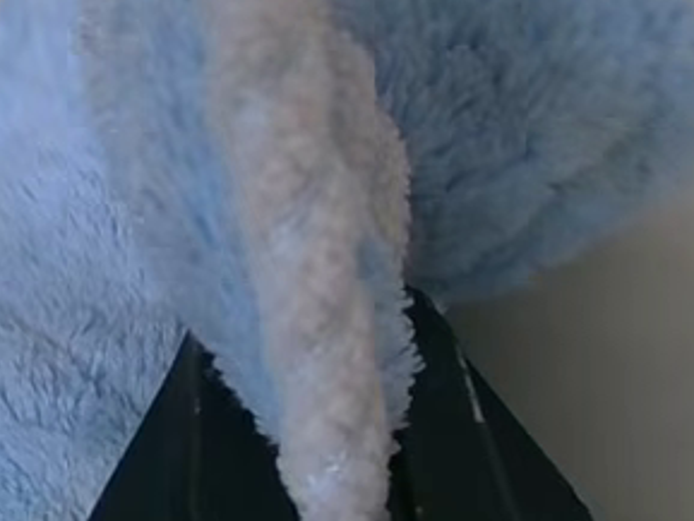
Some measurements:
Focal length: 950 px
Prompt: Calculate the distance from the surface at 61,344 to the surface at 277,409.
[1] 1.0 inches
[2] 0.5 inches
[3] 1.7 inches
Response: [3]

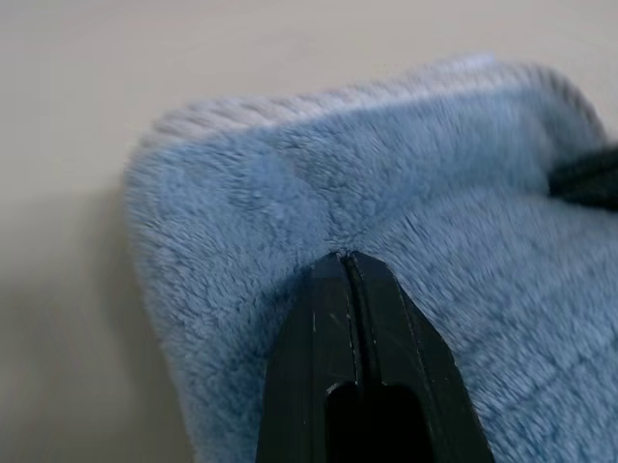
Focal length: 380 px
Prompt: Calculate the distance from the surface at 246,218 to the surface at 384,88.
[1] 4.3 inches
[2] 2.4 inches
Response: [2]

